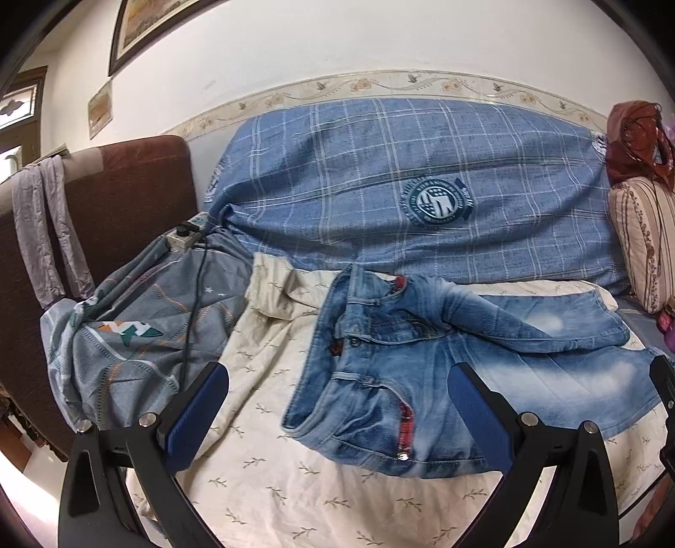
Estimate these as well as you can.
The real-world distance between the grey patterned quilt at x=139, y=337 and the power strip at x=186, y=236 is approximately 32.6 centimeters.
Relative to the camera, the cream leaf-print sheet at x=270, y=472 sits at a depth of 22.7 centimeters.
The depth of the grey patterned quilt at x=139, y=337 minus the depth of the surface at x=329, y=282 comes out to -24.5 centimeters.
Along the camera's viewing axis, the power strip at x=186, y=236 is 53.6 centimeters out.
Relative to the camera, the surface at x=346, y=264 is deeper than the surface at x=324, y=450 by 32.2 centimeters.
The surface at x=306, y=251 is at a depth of 56.0 centimeters.
